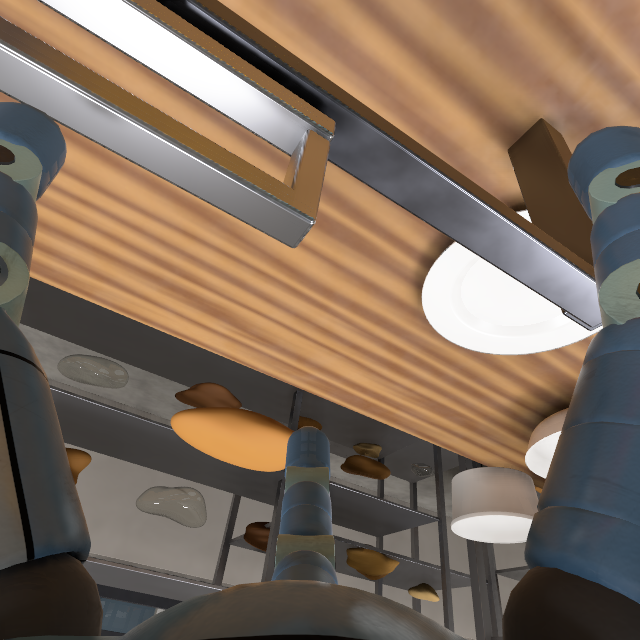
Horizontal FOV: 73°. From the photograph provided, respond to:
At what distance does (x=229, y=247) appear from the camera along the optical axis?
569 mm

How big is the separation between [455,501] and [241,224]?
0.820 meters

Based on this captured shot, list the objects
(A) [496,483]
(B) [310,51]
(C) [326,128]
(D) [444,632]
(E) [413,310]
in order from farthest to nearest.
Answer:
(A) [496,483], (E) [413,310], (B) [310,51], (C) [326,128], (D) [444,632]

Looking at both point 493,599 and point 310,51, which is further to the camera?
point 493,599

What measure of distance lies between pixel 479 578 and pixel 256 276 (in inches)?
42.35

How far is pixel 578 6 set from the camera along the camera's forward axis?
33.9 centimetres

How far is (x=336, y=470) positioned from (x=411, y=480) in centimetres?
95.1

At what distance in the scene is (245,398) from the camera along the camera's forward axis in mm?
1888

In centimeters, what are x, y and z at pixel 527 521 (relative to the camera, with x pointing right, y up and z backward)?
(43.8, -42.6, -91.4)

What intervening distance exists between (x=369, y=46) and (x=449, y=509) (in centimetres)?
390.1

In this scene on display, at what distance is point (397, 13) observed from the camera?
1.166 feet

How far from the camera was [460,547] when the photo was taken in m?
3.680

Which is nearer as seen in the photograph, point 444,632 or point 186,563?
point 444,632

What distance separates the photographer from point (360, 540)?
3223 millimetres

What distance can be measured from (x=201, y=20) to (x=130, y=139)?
0.082m

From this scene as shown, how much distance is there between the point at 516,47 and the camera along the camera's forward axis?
1.195 feet

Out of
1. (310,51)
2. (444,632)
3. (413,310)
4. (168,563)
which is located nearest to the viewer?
(444,632)

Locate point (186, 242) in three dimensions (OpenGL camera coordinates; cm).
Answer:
(-17.6, 10.2, -57.1)

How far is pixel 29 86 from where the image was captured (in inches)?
4.82

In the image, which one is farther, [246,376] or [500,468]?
[246,376]

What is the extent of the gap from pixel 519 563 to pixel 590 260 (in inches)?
180.90

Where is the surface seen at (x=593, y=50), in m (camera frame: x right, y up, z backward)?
(0.227, 0.224, -0.360)

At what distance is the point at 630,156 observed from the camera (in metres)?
0.092
